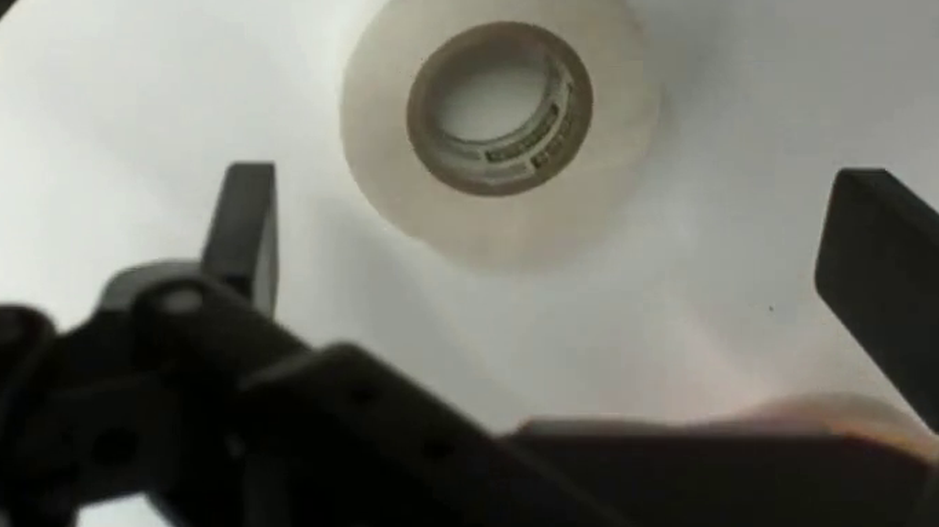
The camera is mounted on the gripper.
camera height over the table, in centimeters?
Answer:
It's 17.5 centimeters up.
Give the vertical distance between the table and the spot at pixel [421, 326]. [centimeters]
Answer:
It's 0.0 centimeters up.
